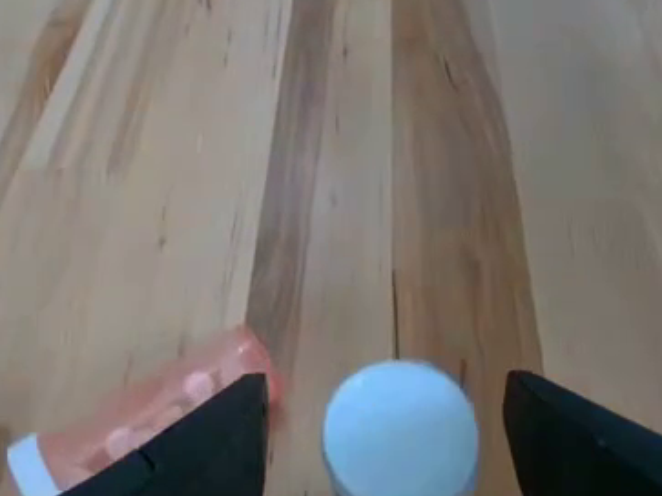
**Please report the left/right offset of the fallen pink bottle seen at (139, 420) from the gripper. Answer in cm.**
6.4 cm to the left, approximately.

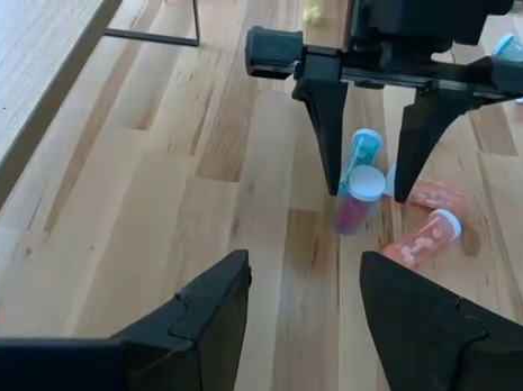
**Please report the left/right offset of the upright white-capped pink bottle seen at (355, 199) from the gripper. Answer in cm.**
4.5 cm to the right, approximately.

